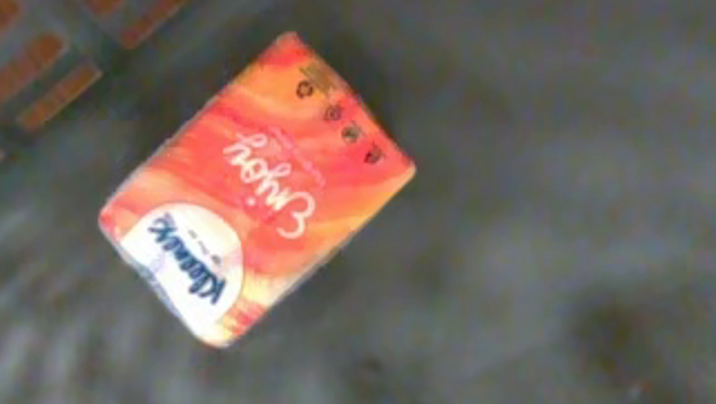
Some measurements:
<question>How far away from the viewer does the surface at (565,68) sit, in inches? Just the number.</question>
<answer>8.7</answer>
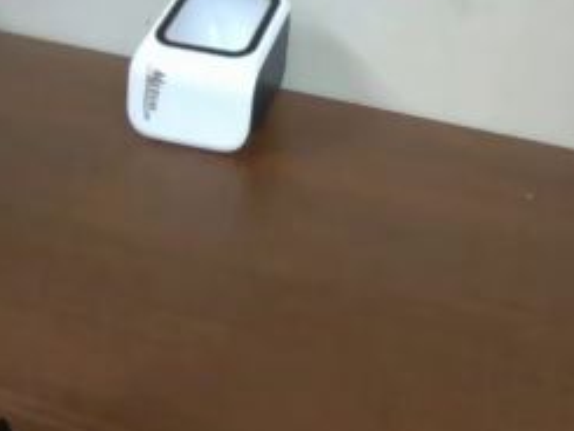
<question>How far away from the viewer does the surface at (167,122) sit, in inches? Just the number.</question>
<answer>21.6</answer>
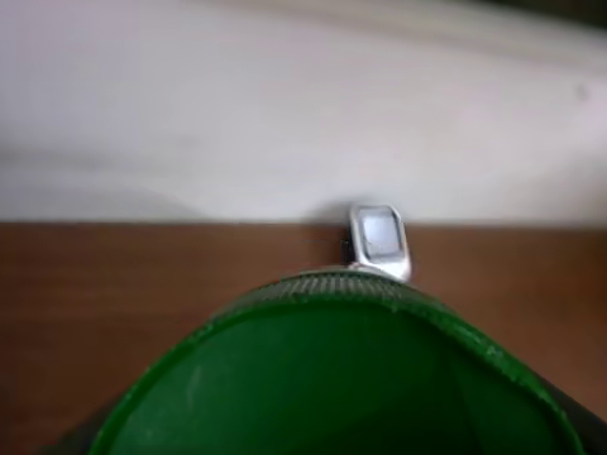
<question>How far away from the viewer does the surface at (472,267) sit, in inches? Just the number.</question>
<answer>30.7</answer>
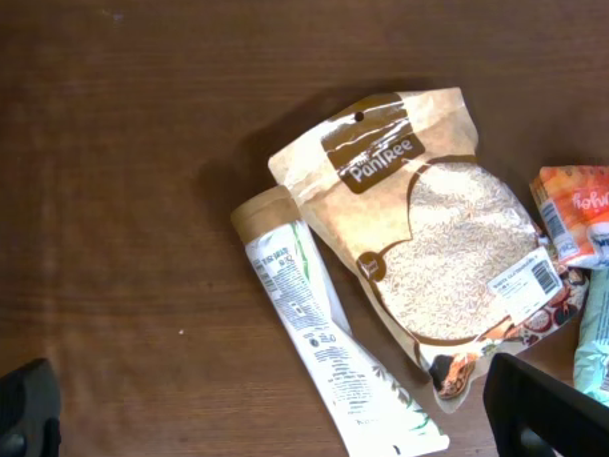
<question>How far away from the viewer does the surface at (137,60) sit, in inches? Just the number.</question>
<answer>13.9</answer>
